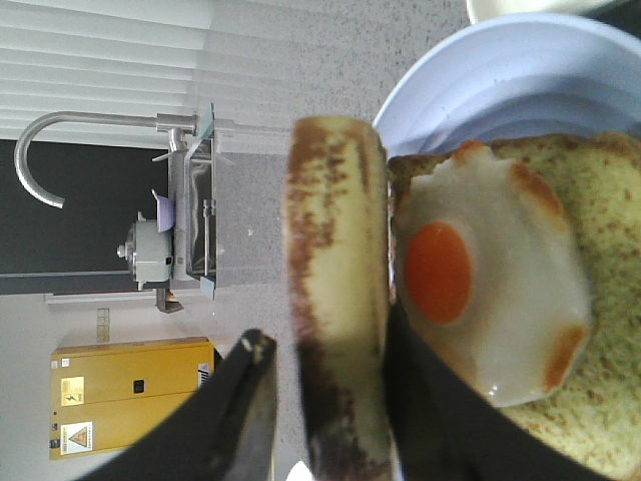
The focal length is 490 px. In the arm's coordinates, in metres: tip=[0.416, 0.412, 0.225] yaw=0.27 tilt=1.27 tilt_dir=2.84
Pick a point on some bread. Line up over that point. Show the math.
Bread: at (337, 292)
Where the gripper would land: (559, 353)
Offset right in the image ≈ 0.017 m, ignoring height (the point only appears left of the landing spot because of the viewpoint)
Offset up in the image ≈ 0.016 m
Image right, in the arm's axes = (cos(yaw), sin(yaw)) = (cos(0.27), sin(0.27)) = (0.964, 0.267)
Image up, in the arm's axes = (-sin(yaw), cos(yaw)) = (-0.267, 0.964)
Move = offset right × image right + offset up × image up = 0.017 × (0.964, 0.267) + 0.016 × (-0.267, 0.964) = (0.012, 0.020) m
Goal = tip + move = (0.416, 0.412) + (0.012, 0.020) = (0.428, 0.432) m
Distance to move = √(0.012² + 0.020²) = 0.023 m
Already lined up (within 0.02 m)? 0.023 ≥ 0.02, so no
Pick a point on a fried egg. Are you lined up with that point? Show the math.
Fried egg: at (490, 292)
Where the gripper would land: (559, 353)
Offset right in the image ≈ -0.023 m
Offset up in the image ≈ 0.019 m
Image right, in the arm's axes = (cos(yaw), sin(yaw)) = (cos(0.27), sin(0.27)) = (0.964, 0.267)
Image up, in the arm's axes = (-sin(yaw), cos(yaw)) = (-0.267, 0.964)
Move = offset right × image right + offset up × image up = -0.023 × (0.964, 0.267) + 0.019 × (-0.267, 0.964) = (-0.027, 0.012) m
Goal = tip + move = (0.416, 0.412) + (-0.027, 0.012) = (0.389, 0.424) m
Distance to move = √((-0.027)² + 0.012²) = 0.030 m
Lined up (within 0.02 m)? 0.030 ≥ 0.02, so no
